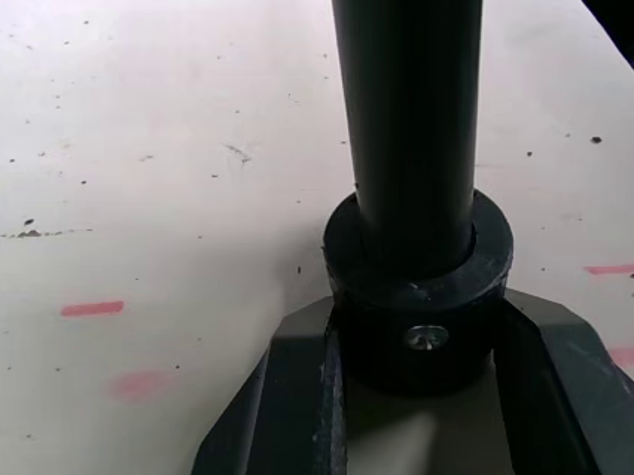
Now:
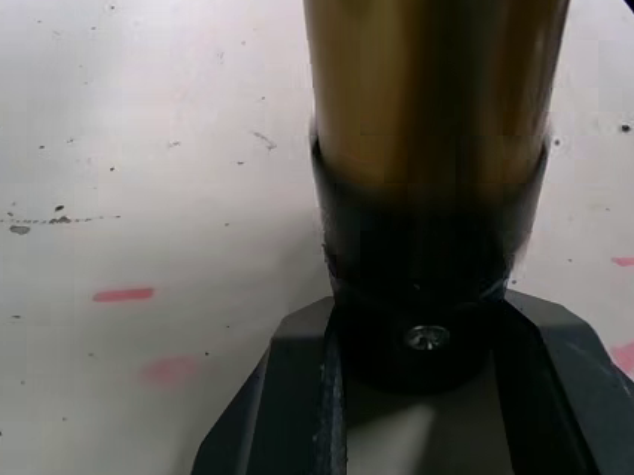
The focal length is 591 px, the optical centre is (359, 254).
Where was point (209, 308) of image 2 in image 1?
[180, 322]
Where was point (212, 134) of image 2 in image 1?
[186, 147]
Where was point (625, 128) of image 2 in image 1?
[596, 140]
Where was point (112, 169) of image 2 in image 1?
[83, 182]
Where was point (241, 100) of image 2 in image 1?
[216, 113]
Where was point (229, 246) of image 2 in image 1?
[202, 259]
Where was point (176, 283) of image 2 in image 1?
[147, 297]
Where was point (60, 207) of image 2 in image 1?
[30, 221]
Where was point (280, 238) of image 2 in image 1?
[254, 251]
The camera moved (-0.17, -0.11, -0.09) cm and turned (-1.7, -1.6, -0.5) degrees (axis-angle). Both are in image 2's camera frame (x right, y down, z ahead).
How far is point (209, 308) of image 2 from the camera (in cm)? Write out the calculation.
Match in image 1: (180, 322)
Lens distortion: small
With the camera's turn undone = (180, 322) rotated by (1.7, 1.6, 0.5) degrees = (198, 302)
Parallax in x = 198 - 209 = -11 px
Pixels from centre = 198 - 359 = -161 px
Depth = (focal length × move right - pixels from centre × move ahead) / parallax = (591 × (-0.17) - (-161) × (-0.09)) / (-11) = (-100.47 - 14.49) / (-11) = -114.96 / (-11) = 10.5 cm
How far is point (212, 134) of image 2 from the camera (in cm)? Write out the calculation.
Match in image 1: (186, 147)
Lens distortion: small
With the camera's turn undone = (186, 147) rotated by (1.7, 1.6, 0.5) degrees = (204, 128)
Parallax in x = 204 - 212 = -8 px, too small to triangulate
Depth by eye ≈ 14.2 cm
